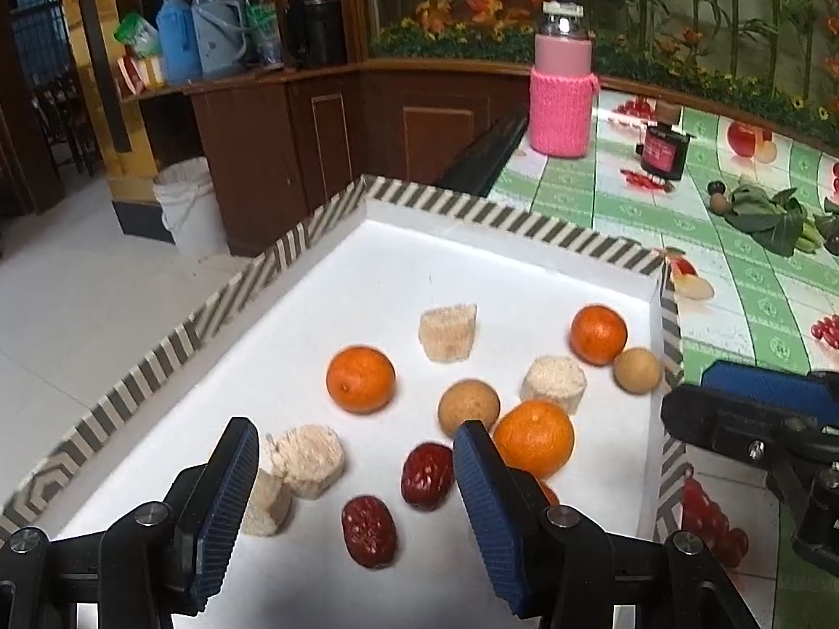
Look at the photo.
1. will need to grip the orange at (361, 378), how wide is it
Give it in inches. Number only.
1.2
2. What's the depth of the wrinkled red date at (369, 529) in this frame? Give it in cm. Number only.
14.6
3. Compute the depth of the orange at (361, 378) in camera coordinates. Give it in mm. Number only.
192
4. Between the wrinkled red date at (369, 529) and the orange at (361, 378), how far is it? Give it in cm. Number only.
6.7
